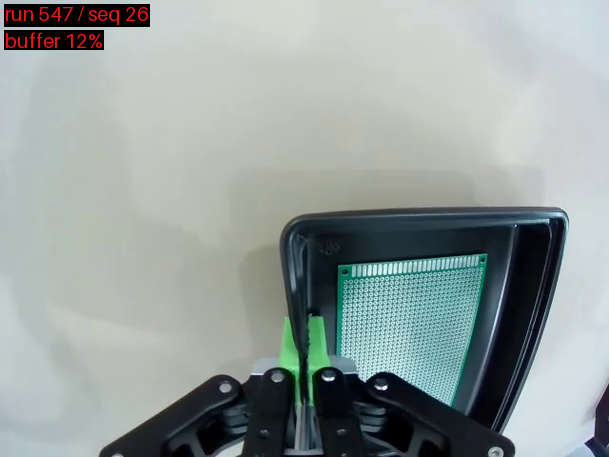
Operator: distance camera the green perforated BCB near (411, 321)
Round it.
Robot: Looking through the camera, the green perforated BCB near (411, 321) is about 7 inches away.
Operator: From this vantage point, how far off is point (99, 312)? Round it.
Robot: Looking through the camera, point (99, 312) is about 6 inches away.
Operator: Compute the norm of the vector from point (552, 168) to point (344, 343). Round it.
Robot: The estimated distance from point (344, 343) to point (552, 168) is 6 inches.
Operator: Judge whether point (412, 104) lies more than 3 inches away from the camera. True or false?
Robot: true
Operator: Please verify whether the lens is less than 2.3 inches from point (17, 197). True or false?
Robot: false
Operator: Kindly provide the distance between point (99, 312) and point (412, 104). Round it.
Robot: The estimated distance from point (412, 104) to point (99, 312) is 7 inches.
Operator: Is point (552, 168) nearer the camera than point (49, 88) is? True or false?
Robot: false
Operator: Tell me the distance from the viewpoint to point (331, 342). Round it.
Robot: Looking through the camera, point (331, 342) is about 6 inches away.
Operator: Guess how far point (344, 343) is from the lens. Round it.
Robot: The estimated depth of point (344, 343) from the camera is 6 inches.
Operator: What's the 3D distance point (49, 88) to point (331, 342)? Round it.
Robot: Measured point to point, point (49, 88) and point (331, 342) are 7 inches apart.
